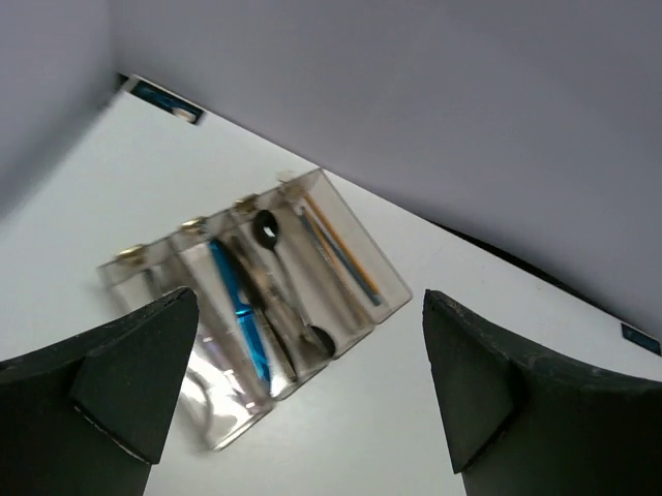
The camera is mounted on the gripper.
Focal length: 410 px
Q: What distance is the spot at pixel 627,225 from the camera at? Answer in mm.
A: Maybe 598 millimeters.
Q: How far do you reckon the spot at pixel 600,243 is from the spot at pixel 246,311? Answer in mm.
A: 563 millimeters or so.
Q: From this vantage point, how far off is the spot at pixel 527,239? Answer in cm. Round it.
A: It's roughly 69 centimeters from the lens.
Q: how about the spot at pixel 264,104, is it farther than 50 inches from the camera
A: nope
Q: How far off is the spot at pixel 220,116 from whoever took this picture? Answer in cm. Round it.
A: 64 centimeters, roughly.
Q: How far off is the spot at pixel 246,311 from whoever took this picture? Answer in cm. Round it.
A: Maybe 52 centimeters.
